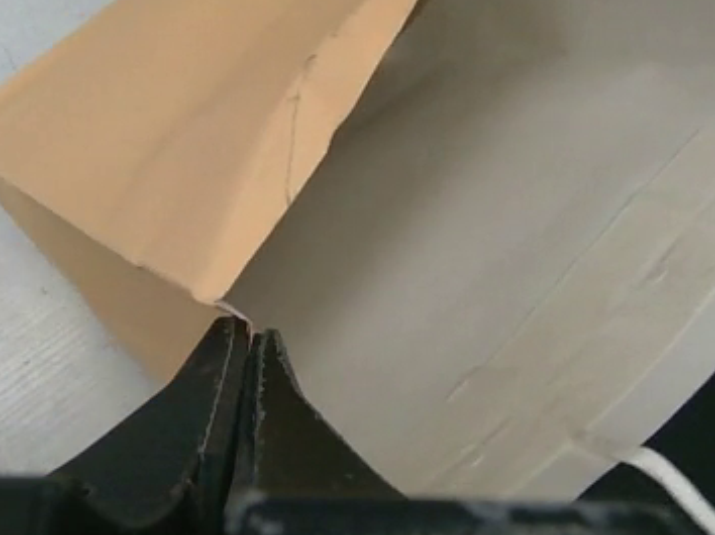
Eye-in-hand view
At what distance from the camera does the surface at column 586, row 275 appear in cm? 26.6cm.
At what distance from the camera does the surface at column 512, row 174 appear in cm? 29.7cm.
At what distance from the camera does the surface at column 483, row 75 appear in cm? 30.4cm.
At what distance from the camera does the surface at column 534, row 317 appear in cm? 26.8cm.
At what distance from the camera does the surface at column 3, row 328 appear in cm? 38.0cm.
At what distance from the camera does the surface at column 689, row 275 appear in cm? 24.9cm.
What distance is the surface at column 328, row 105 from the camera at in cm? 13.4cm.
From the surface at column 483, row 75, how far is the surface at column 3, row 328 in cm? 25.7cm.
